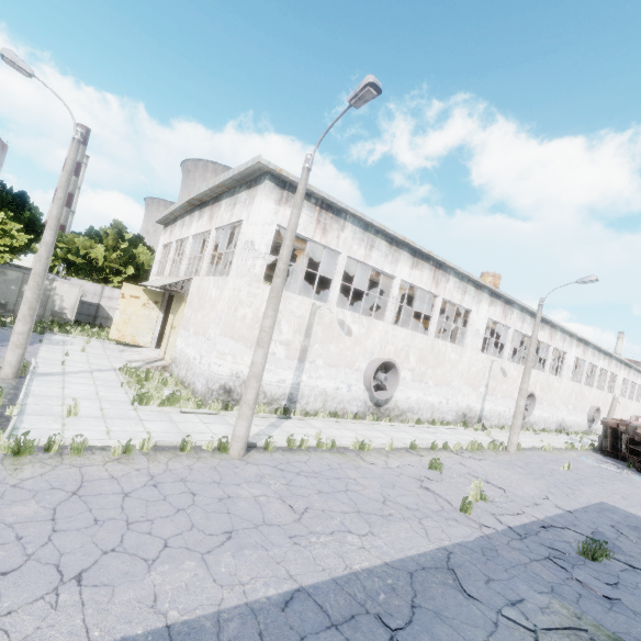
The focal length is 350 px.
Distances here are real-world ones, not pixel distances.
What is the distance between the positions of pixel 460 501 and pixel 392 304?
10.9 meters

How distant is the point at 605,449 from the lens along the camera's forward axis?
29.1 m

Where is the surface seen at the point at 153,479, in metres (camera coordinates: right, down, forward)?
(-3.61, 3.40, 7.57)

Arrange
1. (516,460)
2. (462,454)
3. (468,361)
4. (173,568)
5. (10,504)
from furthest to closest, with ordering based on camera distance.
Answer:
1. (468,361)
2. (516,460)
3. (462,454)
4. (10,504)
5. (173,568)

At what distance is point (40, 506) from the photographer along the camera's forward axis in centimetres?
582

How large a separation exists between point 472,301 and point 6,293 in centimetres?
3242

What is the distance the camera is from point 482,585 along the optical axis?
6.64 meters

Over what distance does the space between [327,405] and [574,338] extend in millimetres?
31176

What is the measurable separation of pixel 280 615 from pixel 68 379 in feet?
41.1

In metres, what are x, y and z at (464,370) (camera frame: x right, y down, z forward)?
(9.97, 3.42, 24.45)

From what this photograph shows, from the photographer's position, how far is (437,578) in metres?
6.54

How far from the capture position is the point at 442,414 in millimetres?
23437

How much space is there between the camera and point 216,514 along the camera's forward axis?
6.86 metres

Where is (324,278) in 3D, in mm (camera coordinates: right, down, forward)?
(351, -4184, 34325)

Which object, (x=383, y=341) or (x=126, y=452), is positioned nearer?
(x=126, y=452)

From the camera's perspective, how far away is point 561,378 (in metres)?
35.1

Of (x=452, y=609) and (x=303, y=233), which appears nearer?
(x=452, y=609)

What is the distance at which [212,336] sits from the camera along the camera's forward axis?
15097mm

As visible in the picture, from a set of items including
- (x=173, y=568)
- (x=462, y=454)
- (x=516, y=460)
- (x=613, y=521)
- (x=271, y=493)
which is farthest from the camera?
(x=516, y=460)

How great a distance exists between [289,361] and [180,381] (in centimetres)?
564

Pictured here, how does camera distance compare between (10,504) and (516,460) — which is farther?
(516,460)

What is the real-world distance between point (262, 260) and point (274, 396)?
5.99 metres

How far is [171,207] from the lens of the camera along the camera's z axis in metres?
24.9
